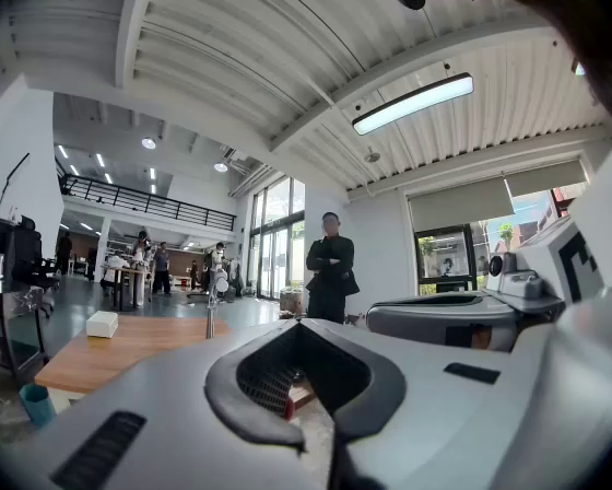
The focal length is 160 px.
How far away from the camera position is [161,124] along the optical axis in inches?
147.10

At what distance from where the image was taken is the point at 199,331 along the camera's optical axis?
93.7 centimetres

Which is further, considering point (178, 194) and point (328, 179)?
point (178, 194)

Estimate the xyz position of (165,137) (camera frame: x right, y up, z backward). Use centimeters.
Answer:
(-531.5, 408.6, -432.8)

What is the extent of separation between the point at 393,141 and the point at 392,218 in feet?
4.228

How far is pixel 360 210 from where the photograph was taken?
315.3 cm

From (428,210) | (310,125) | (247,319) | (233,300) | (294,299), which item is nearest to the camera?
(310,125)

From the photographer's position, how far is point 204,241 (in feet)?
20.100

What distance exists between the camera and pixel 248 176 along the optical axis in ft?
19.100

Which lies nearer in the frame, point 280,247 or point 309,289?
point 309,289

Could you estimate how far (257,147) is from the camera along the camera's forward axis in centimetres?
179.3

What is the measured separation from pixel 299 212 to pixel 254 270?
2940 millimetres

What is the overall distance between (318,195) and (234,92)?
289.8 centimetres

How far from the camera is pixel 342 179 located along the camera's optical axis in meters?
2.915

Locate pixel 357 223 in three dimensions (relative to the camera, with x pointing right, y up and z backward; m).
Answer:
(1.017, 0.413, -3.152)

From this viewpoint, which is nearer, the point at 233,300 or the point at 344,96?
the point at 344,96

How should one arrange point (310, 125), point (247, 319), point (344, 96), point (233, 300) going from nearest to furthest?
1. point (344, 96)
2. point (310, 125)
3. point (247, 319)
4. point (233, 300)

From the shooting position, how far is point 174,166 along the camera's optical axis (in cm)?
502.4

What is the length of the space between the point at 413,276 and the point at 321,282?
1.733 meters

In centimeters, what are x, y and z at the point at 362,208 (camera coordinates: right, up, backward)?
(111.2, 71.5, -313.2)

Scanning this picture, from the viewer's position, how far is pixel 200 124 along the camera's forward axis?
4.225 feet

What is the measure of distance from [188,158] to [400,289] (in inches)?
320.83

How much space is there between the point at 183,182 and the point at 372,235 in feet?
22.927
